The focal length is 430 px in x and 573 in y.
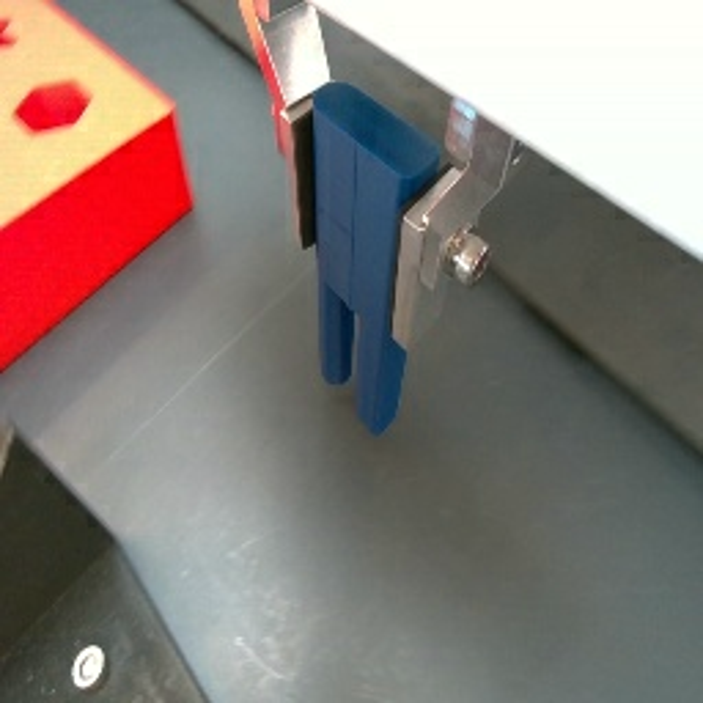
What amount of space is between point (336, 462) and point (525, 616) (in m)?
0.090

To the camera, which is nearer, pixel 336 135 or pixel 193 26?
pixel 336 135

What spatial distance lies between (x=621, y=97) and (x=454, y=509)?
15.2 cm

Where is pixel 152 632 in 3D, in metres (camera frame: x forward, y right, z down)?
(0.154, -0.069, 0.077)

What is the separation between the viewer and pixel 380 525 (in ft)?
0.600

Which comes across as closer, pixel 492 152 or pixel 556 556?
pixel 492 152

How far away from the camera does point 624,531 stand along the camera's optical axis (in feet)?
0.616

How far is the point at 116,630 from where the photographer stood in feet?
0.504

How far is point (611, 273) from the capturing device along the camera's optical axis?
0.213 meters

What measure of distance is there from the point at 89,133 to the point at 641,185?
229 millimetres

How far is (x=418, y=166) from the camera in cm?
10.8

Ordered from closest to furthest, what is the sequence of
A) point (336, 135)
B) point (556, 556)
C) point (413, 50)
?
1. point (413, 50)
2. point (336, 135)
3. point (556, 556)

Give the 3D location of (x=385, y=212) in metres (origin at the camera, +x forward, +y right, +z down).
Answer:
(0.115, 0.011, -0.028)

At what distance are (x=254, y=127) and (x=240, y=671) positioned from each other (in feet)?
0.818

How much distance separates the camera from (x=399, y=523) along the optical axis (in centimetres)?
18.4

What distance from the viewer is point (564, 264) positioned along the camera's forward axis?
22.3 centimetres

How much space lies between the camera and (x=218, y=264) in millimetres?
241

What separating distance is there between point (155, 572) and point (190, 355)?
7.8 centimetres

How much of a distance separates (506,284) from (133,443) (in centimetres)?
20.2

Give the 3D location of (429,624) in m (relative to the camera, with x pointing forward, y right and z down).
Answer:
(0.167, 0.034, 0.081)

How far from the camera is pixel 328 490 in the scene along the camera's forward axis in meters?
0.188

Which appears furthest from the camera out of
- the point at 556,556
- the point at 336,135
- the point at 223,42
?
the point at 223,42

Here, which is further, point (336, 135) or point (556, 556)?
point (556, 556)
